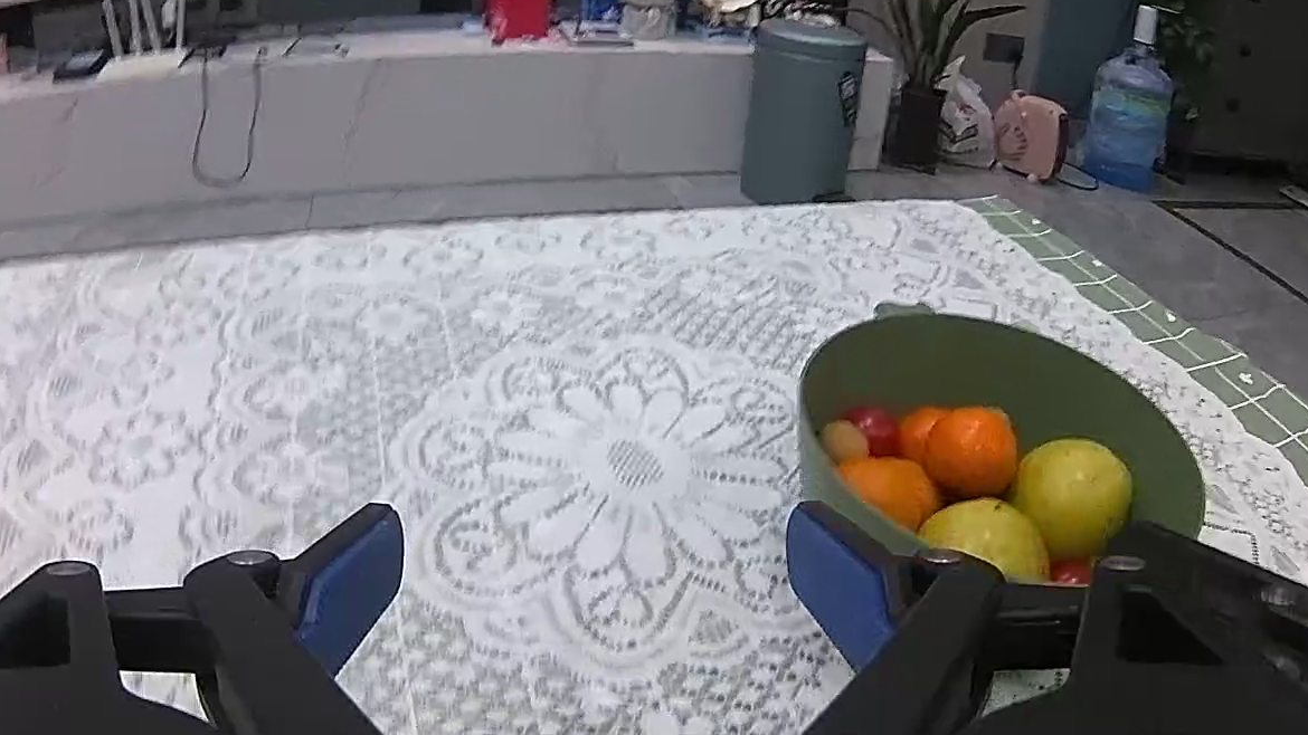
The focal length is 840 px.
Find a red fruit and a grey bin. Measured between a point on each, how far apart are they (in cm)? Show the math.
Red fruit: at (883, 432), depth: about 39.2 cm
Grey bin: at (803, 69), depth: about 168.3 cm
Gap across the image: about 66.2 cm
Depth gap = 168.3 - 39.2 = 129.1 cm
Distance = sqrt(gap across the image^2 + depth gap^2) = sqrt(66.2^2 + 129.1^2) = 145.1 cm
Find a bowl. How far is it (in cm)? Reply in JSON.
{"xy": [902, 362], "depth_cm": 41.2}
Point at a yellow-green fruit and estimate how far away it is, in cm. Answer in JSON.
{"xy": [983, 528], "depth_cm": 30.5}
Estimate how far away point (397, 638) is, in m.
0.320
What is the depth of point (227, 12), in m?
1.766
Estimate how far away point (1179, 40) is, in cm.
214.8
